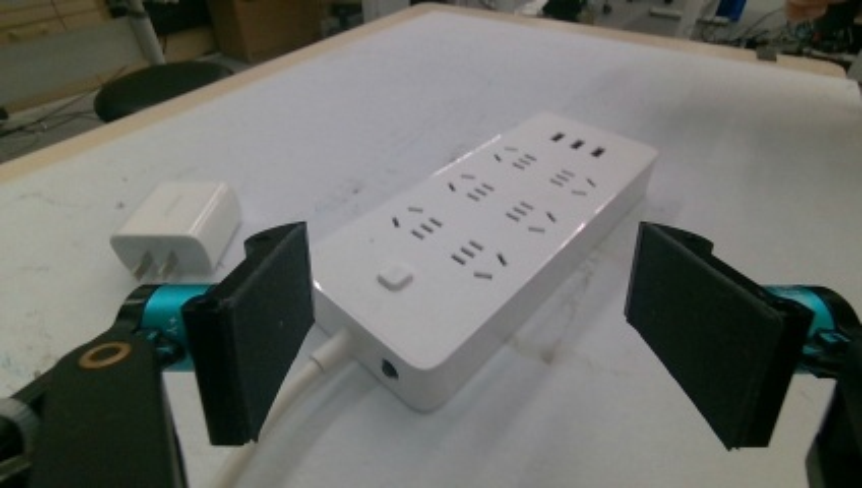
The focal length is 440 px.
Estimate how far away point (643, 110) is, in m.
0.39
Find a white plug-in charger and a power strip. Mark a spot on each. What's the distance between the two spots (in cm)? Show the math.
White plug-in charger: pixel (171, 238), depth ≈ 21.5 cm
Power strip: pixel (438, 271), depth ≈ 19.3 cm
Gap in the image plane ≈ 13.1 cm
Depth gap = 21.5 - 19.3 = 2.2 cm
Total distance = √(gap in the image plane² + depth gap²) = √(13.1² + 2.2²) = 13.3 cm
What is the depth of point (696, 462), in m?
0.16
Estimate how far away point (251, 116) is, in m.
0.38
